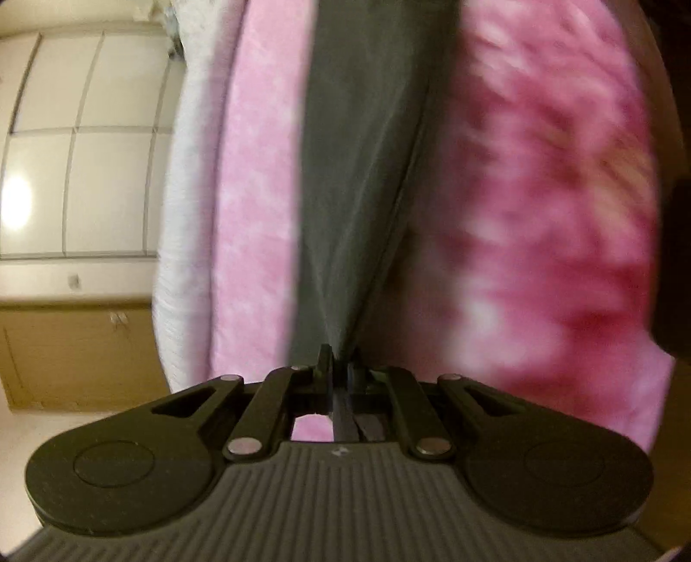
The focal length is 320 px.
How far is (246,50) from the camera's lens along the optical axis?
569mm

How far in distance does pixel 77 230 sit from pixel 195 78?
73.75 inches

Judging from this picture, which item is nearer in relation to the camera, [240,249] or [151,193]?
[240,249]

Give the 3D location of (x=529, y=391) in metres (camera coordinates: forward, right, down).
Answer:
(0.124, 0.086, 0.049)

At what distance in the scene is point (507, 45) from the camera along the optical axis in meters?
0.11

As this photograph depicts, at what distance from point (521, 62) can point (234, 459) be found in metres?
0.19

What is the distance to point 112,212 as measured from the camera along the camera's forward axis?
6.124 feet

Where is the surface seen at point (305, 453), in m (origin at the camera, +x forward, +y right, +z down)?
(0.063, -0.008, 0.037)

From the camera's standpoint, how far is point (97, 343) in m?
1.96

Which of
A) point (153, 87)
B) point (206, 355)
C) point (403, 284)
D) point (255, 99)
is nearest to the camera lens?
point (403, 284)

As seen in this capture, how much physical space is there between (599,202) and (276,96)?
41.0 cm

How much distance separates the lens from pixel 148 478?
48 mm

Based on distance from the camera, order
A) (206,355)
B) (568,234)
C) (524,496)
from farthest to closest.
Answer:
1. (206,355)
2. (568,234)
3. (524,496)

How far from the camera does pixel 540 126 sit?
11.2 centimetres

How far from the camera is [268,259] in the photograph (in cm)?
40.9

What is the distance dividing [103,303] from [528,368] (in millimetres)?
2609

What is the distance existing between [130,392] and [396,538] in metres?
2.86

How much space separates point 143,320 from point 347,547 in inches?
101.81

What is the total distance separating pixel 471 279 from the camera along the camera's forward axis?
0.15 meters

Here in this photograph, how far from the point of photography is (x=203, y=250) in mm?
735

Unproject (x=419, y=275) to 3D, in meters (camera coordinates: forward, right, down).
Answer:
(0.181, 0.044, -0.005)

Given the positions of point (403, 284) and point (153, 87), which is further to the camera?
point (153, 87)

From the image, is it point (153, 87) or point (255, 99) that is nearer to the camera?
point (255, 99)
